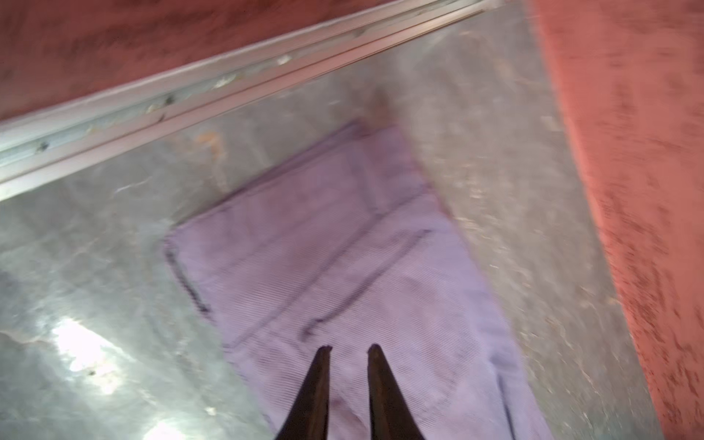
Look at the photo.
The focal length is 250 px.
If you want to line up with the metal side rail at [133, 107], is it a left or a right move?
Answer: Left.
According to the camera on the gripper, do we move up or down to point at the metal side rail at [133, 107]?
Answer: Up.
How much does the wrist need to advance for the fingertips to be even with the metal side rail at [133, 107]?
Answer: 142 millimetres.
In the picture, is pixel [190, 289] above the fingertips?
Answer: Yes.
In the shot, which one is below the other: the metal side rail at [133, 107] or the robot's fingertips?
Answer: The robot's fingertips.
